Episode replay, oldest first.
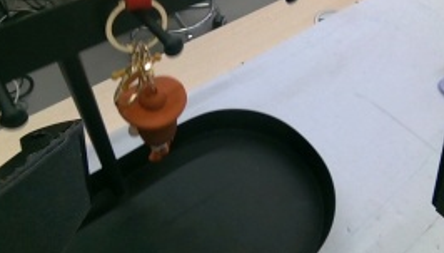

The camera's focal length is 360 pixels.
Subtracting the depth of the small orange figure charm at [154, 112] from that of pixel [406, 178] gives 4.5 inches.
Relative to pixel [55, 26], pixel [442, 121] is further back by 8.5 inches.
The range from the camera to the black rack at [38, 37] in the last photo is 6.0 inches.
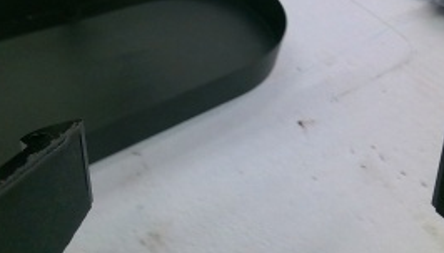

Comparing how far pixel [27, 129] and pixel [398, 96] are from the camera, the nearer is pixel [27, 129].
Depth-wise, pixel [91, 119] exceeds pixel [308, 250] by 1.3 inches.
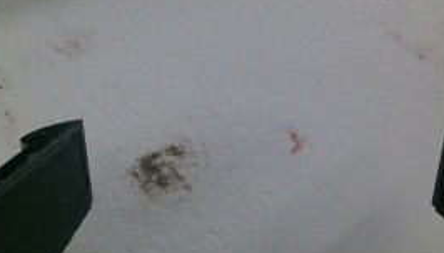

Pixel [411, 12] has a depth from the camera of 8.0 inches.
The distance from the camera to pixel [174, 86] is 6.2 inches.
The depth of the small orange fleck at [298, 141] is 5.9 inches.
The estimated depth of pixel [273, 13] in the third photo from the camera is 7.4 inches.
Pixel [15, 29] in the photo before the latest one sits 10.7 inches from the camera.
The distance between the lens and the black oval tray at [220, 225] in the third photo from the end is 11.6 inches.
